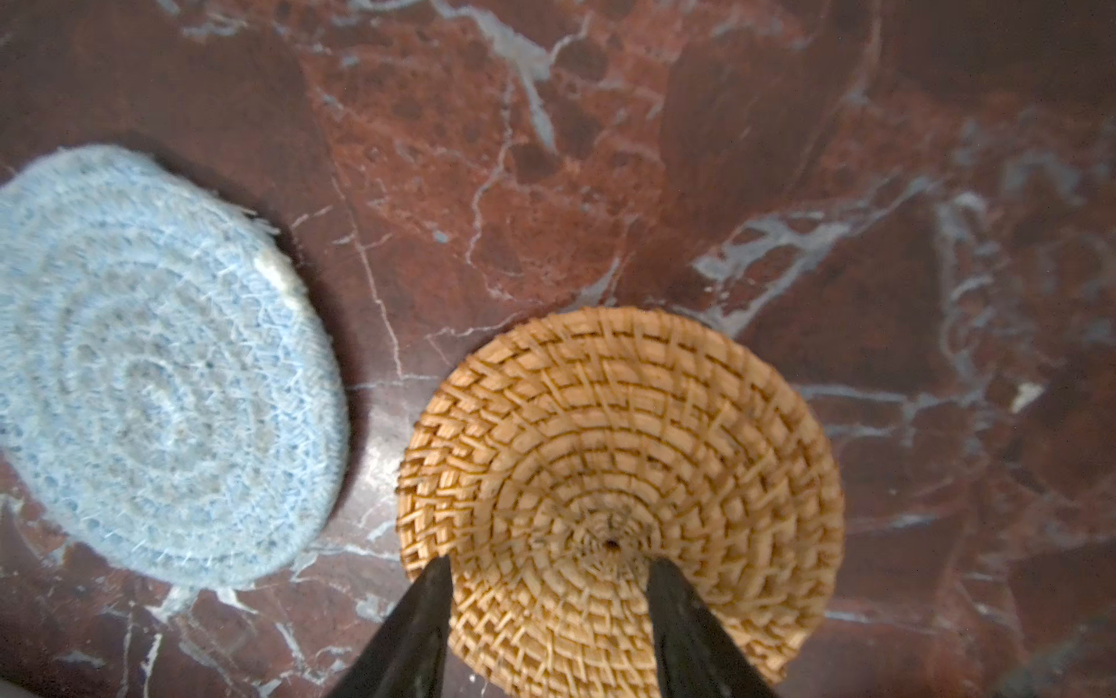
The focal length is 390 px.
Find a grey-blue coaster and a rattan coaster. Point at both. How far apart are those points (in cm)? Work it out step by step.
Grey-blue coaster: pixel (151, 374), depth ≈ 10.0 cm
Rattan coaster: pixel (622, 423), depth ≈ 8.9 cm
Difference in the image plane ≈ 11.7 cm
Depth difference = 10.0 − 8.9 = 1.1 cm
Straight-line distance = √(difference in the image plane² + depth difference²) = √(11.7² + 1.1²) = 11.8 cm
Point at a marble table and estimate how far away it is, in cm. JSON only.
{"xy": [603, 152], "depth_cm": 8.2}
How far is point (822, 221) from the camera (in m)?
0.080
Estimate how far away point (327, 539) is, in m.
0.112
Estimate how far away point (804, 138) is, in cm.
7.7
